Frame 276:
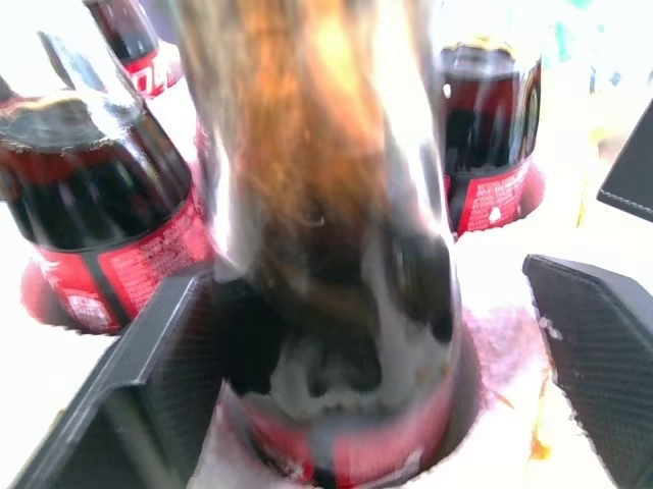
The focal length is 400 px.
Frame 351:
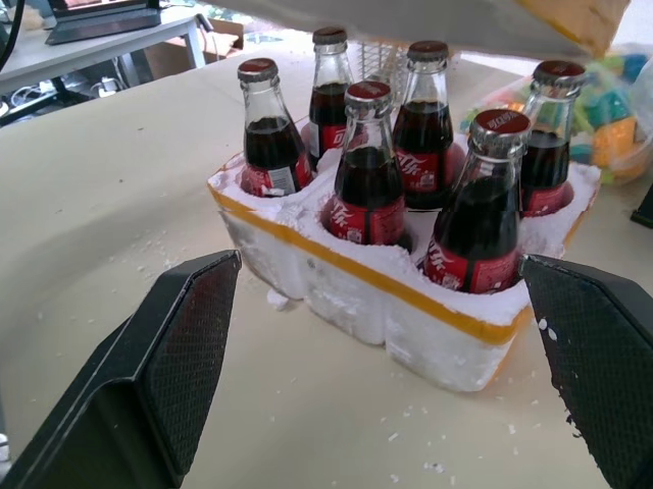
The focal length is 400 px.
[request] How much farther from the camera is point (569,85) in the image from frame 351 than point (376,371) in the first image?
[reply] 161 mm
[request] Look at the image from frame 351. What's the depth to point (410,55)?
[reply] 259 mm
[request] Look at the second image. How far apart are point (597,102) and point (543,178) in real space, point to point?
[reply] 219 mm
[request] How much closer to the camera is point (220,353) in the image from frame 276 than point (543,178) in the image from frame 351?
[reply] 180 mm
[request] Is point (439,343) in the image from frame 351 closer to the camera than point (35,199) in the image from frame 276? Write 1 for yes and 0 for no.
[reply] 0
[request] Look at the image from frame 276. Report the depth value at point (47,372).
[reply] 101 mm
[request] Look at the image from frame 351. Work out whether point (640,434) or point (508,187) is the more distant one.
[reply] point (508,187)
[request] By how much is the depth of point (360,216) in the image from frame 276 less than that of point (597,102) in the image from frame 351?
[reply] 337 mm
